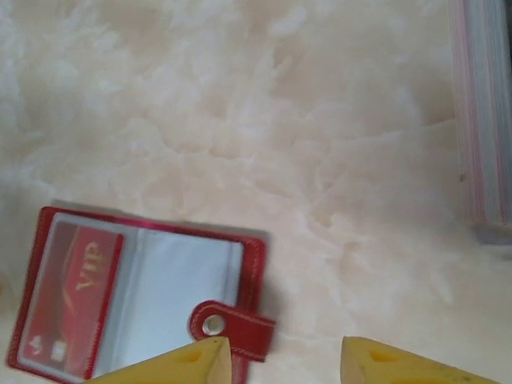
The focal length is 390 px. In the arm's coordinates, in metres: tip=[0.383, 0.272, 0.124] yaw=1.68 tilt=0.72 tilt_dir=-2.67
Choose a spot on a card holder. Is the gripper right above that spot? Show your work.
Card holder: pixel (120, 288)
Spot straight below the gripper: (349, 322)
Offset right in the picture: about -0.132 m
Offset up in the picture: about 0.018 m
Picture right, in the arm's axes = (cos(yaw), sin(yaw)) = (cos(1.68), sin(1.68)) = (-0.109, 0.994)
Picture up, in the arm's axes = (-sin(yaw), cos(yaw)) = (-0.994, -0.109)
Move = offset right * picture right + offset up * picture up = -0.132 * (-0.109, 0.994) + 0.018 * (-0.994, -0.109) = (-0.004, -0.133) m
Goal = tip + move = (0.383, 0.272) + (-0.004, -0.133) = (0.379, 0.139) m
Length of the move = sqrt((-0.004)^2 + (-0.133)^2) = 0.133 m
Lined up (within 0.02 m)? 0.133 >= 0.02, so no
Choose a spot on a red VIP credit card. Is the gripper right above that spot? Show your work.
Red VIP credit card: pixel (79, 264)
Spot straight below the gripper: (349, 322)
Offset right in the picture: about -0.159 m
Offset up in the picture: about 0.033 m
Picture right, in the arm's axes = (cos(yaw), sin(yaw)) = (cos(1.68), sin(1.68)) = (-0.109, 0.994)
Picture up, in the arm's axes = (-sin(yaw), cos(yaw)) = (-0.994, -0.109)
Move = offset right * picture right + offset up * picture up = -0.159 * (-0.109, 0.994) + 0.033 * (-0.994, -0.109) = (-0.015, -0.162) m
Goal = tip + move = (0.383, 0.272) + (-0.015, -0.162) = (0.368, 0.110) m
Length of the move = sqrt((-0.015)^2 + (-0.162)^2) = 0.163 m
Lined up (within 0.02 m)? 0.163 >= 0.02, so no
